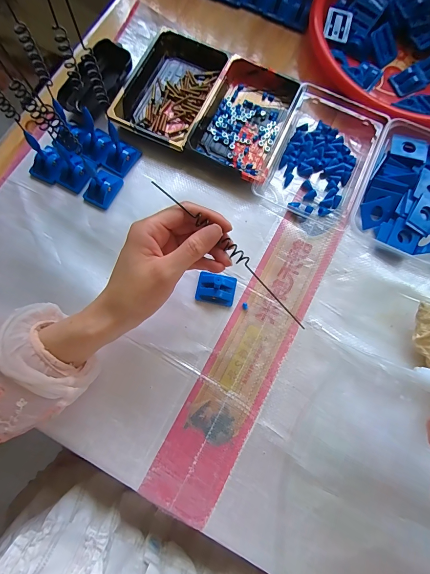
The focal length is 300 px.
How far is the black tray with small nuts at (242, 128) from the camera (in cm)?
38.9
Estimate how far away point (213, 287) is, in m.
0.337
